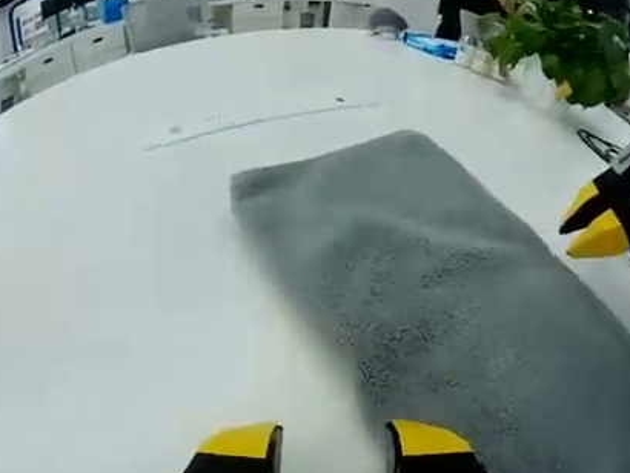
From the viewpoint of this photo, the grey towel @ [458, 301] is 16 cm away.
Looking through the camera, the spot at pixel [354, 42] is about 71 cm away.
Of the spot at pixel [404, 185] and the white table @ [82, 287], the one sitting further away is the spot at pixel [404, 185].
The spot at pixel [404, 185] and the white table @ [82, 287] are 24 cm apart.
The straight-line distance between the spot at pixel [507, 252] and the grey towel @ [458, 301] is 6 cm.
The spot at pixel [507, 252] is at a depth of 19 cm.
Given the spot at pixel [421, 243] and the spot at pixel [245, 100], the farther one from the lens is the spot at pixel [245, 100].
